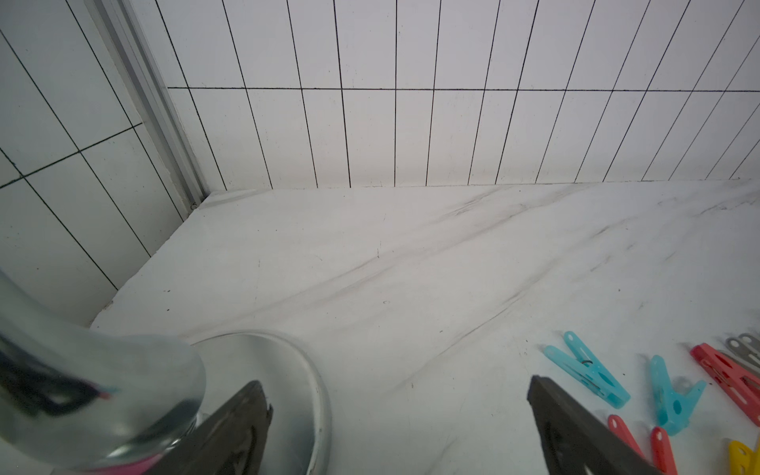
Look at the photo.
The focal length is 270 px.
How far forward must the end effector still travel before its fingertips draw even with the light-blue clothespin located at (584, 368)?
(1) 75 mm (2) 196 mm (3) 317 mm (4) 121 mm
Answer: 1
How far is it, along the gripper's heading, from the fingertips to the red clothespin located at (661, 441)?
(1) 35 mm (2) 76 mm
Answer: 1
From the wrist cam's point of view, where is the red clothespin located at (661, 441) relative to the gripper's aim, horizontally and vertically?
(1) right: 174 mm, up: 100 mm (2) left: 174 mm, up: 100 mm (3) left: 174 mm, down: 100 mm (4) right: 174 mm, down: 100 mm
Answer: 4
On which side, left or right, of the fingers is the light-blue clothespin located at (584, 368)?
(1) right (2) left
Answer: 1
